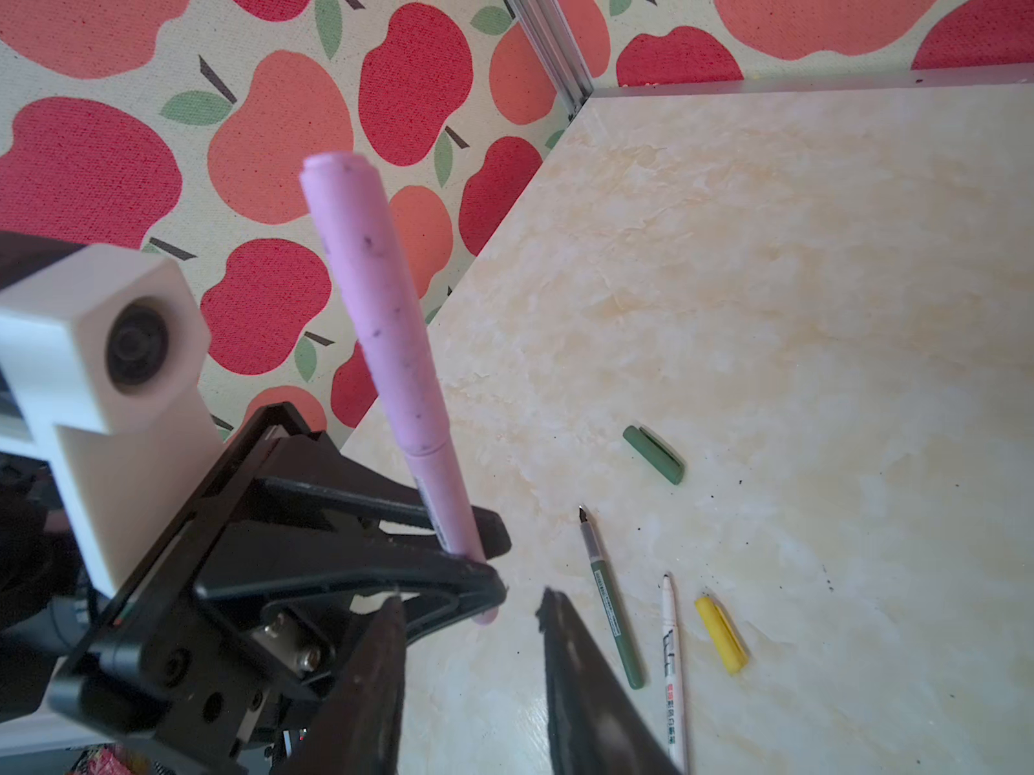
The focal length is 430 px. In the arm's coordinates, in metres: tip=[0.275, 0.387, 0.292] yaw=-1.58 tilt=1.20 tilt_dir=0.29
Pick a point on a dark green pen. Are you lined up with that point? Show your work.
Dark green pen: pixel (610, 604)
Where the gripper would land if it went straight down: (730, 674)
Gap right in the image: about -0.068 m
Gap up in the image: about 0.044 m
Image right, in the arm's axes = (cos(yaw), sin(yaw)) = (cos(-1.58), sin(-1.58)) = (-0.009, -1.000)
Image up, in the arm's axes = (-sin(yaw), cos(yaw)) = (1.000, -0.009)
Move = gap right * image right + gap up * image up = -0.068 * (-0.009, -1.000) + 0.044 * (1.000, -0.009) = (0.045, 0.068) m
Target = tip + move = (0.275, 0.387) + (0.045, 0.068) = (0.320, 0.455) m
Distance to move = sqrt(0.045^2 + 0.068^2) = 0.082 m
Lined up (within 0.02 m)? 0.082 >= 0.02, so no
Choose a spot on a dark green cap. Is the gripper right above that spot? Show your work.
Dark green cap: pixel (654, 454)
Where the gripper would land if it went straight down: (730, 674)
Gap right in the image: about -0.009 m
Gap up in the image: about 0.141 m
Image right, in the arm's axes = (cos(yaw), sin(yaw)) = (cos(-1.58), sin(-1.58)) = (-0.009, -1.000)
Image up, in the arm's axes = (-sin(yaw), cos(yaw)) = (1.000, -0.009)
Move = gap right * image right + gap up * image up = -0.009 * (-0.009, -1.000) + 0.141 * (1.000, -0.009) = (0.141, 0.008) m
Target = tip + move = (0.275, 0.387) + (0.141, 0.008) = (0.416, 0.395) m
Distance to move = sqrt(0.141^2 + 0.008^2) = 0.141 m
Lined up (within 0.02 m)? 0.141 >= 0.02, so no
